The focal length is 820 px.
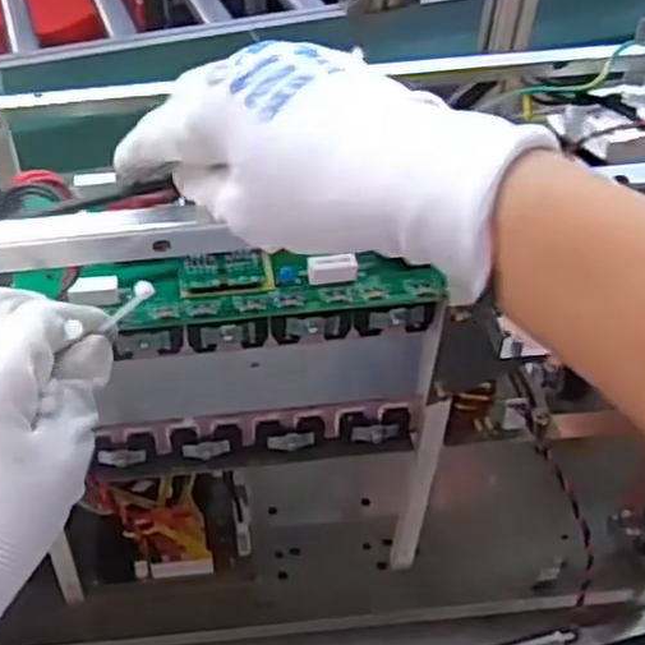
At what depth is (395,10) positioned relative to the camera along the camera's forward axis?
4.368 feet

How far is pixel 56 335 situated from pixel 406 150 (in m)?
0.146

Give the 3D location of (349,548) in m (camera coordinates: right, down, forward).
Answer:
(0.016, 0.156, 0.567)

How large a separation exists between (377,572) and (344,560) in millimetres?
23

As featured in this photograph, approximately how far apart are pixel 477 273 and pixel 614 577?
1.240 feet

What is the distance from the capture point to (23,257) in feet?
1.153

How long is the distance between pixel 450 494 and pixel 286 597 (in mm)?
127

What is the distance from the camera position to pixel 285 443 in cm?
44.5

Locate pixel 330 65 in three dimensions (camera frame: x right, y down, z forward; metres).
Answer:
(0.001, -0.090, 0.300)

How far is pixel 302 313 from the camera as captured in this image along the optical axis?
0.385 meters

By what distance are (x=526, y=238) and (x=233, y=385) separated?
1.661 ft

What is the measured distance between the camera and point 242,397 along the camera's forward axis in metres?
0.742

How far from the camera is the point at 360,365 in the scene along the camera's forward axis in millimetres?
717

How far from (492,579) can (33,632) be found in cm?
29.9

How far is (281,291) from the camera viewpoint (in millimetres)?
385

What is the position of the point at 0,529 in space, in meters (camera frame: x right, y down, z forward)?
(-0.113, 0.073, 0.273)

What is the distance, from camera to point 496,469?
0.547 m

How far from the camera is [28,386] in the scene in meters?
0.286
